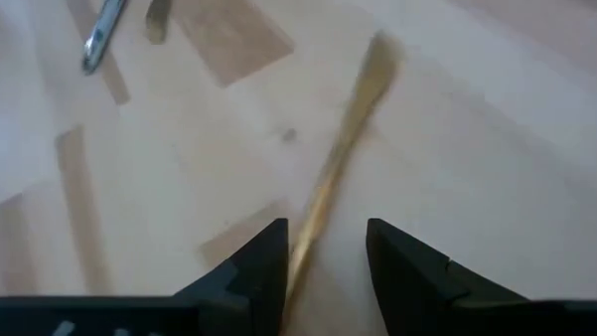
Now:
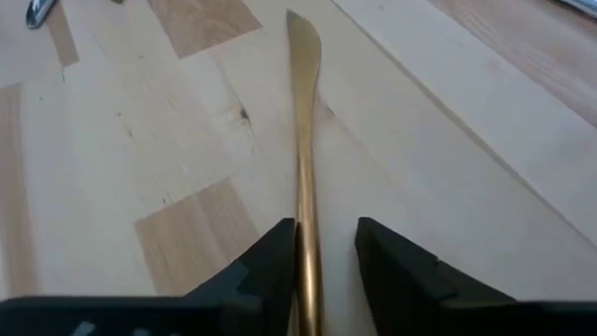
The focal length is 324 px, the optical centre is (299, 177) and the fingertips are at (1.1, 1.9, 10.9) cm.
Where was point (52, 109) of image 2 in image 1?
[112, 146]
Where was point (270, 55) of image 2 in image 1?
[307, 78]
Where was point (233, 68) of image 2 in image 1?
[275, 92]
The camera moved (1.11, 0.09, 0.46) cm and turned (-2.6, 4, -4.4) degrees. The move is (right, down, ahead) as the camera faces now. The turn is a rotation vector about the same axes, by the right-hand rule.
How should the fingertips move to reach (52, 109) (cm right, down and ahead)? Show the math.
In image 1: (112, 146)
Lens distortion: small
Without the rotation = (112, 146) rotated by (2.6, -4, 4.4) degrees = (83, 113)
Parallax in x = 83 - 52 = 31 px
Pixels from centre = 83 - 299 = -216 px
Depth = (focal length · move right - pixels from centre · move ahead) / parallax = (324 · 1.11 - (-216) · 0.46) / 31 = (359.64 - (-99.36)) / 31 = 459 / 31 = 14.8 cm
Right of the camera ≈ -11.4 cm
Down from the camera ≈ -3.2 cm
From the fingertips = (right, down, depth) - fingertips = (-11.4, -3.2, 14.8) - (1.1, 1.9, 10.9) = (-12.5, -5.1, 3.9) cm
Would the fingertips close on that exact spot? no
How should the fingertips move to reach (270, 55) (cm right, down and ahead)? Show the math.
In image 1: (307, 78)
Lens distortion: small
Without the rotation = (307, 78) rotated by (2.6, -4, 4.4) degrees = (293, 62)
Parallax in x = 293 - 270 = 23 px
Pixels from centre = 293 - 299 = -6 px
Depth = (focal length · move right - pixels from centre · move ahead) / parallax = (324 · 1.11 - (-6) · 0.46) / 23 = (359.64 - (-2.76)) / 23 = 362.4 / 23 = 15.8 cm
Right of the camera = (x - centre x) · depth / focal length = (270 - 299) · 15.8 / 324 = -1.4 cm
Down from the camera = (y - centre y) · depth / focal length = (55 - 177) · 15.8 / 324 = -5.9 cm
From the fingertips = (right, down, depth) - fingertips = (-1.4, -5.9, 15.8) - (1.1, 1.9, 10.9) = (-2.5, -7.8, 4.9) cm
Would the fingertips close on that exact spot? no
